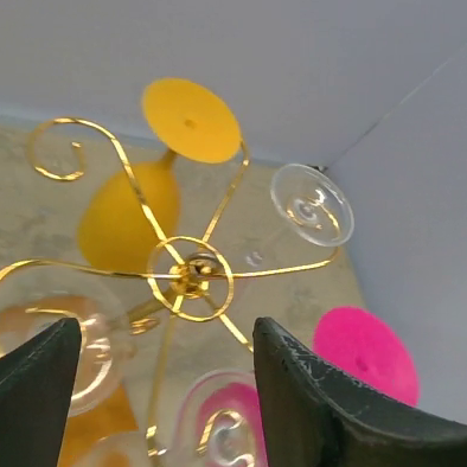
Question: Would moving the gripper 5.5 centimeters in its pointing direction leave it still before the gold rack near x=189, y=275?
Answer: Yes

